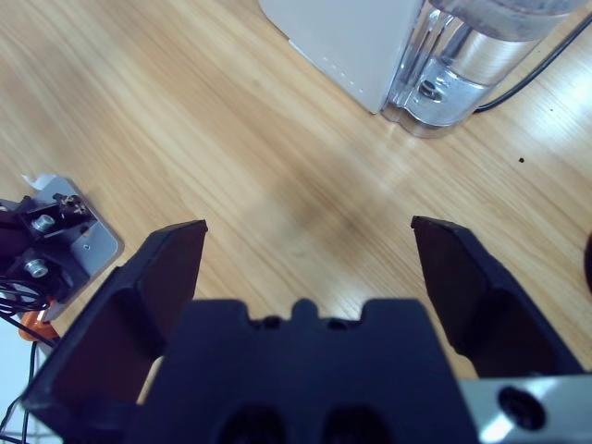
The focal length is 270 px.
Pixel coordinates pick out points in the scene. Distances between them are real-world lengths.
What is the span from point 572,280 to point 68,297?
47.0 centimetres

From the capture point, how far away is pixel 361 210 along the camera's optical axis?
0.265 m

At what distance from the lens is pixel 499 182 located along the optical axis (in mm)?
260

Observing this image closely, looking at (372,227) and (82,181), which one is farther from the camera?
(82,181)

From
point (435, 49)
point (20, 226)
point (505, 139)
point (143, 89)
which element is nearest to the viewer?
point (435, 49)

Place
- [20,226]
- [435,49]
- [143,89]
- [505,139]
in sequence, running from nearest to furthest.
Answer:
[435,49] → [20,226] → [505,139] → [143,89]

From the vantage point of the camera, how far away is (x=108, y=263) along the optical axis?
0.873 feet

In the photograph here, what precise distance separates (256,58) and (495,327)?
0.318 metres

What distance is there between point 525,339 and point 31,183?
0.417 metres

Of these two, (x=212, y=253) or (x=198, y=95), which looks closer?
(x=212, y=253)

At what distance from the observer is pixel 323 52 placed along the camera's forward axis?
0.256 meters

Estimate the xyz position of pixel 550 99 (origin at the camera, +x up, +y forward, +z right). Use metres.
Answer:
(0.136, 0.266, 0.246)

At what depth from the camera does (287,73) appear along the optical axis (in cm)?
28.5

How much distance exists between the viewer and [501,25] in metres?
0.139

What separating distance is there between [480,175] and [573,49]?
17.7cm

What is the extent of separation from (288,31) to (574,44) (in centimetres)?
30.1

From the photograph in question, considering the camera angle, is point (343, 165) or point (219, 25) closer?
point (343, 165)

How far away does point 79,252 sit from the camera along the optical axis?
0.266 m

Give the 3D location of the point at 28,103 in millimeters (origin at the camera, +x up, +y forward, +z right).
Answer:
(151, 300, -314)

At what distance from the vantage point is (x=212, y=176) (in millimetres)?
276

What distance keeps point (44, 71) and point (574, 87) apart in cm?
57.5

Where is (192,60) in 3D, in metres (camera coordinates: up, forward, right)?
(0.188, 0.294, -0.119)

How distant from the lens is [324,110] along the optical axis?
10.96 inches
